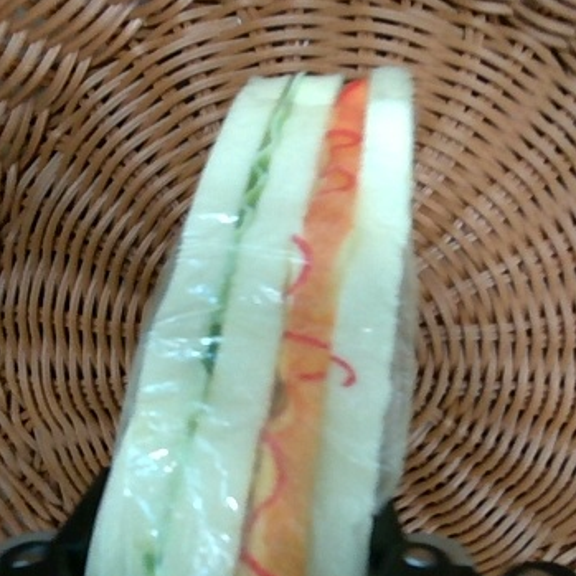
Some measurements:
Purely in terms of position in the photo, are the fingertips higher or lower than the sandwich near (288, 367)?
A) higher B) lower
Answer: B
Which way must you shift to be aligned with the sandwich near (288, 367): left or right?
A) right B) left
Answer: A
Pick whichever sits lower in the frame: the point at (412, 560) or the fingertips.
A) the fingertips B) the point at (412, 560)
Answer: B
